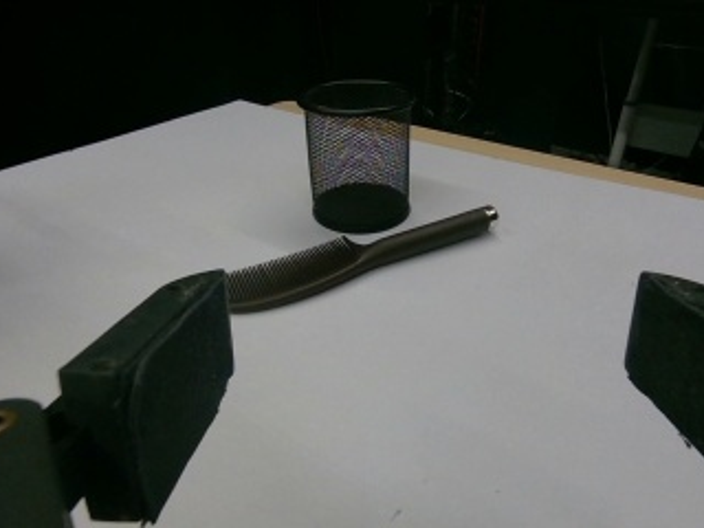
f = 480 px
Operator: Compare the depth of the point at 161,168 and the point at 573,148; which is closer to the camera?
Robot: The point at 161,168 is nearer.
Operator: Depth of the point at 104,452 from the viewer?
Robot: Roughly 63 mm from the viewpoint.
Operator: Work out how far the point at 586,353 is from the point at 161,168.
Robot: About 433 mm, straight-line.
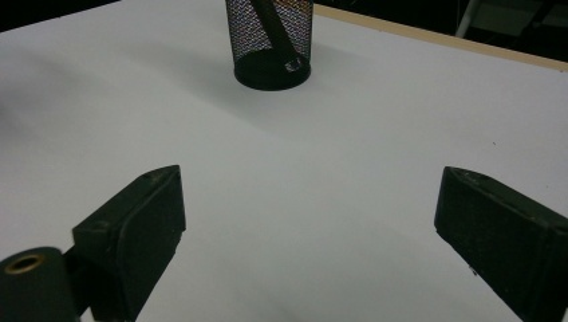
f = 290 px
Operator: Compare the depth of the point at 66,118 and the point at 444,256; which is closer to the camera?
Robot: The point at 444,256 is nearer.
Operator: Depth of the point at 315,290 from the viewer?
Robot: Roughly 156 mm from the viewpoint.
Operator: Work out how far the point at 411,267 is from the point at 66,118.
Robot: About 304 mm, straight-line.
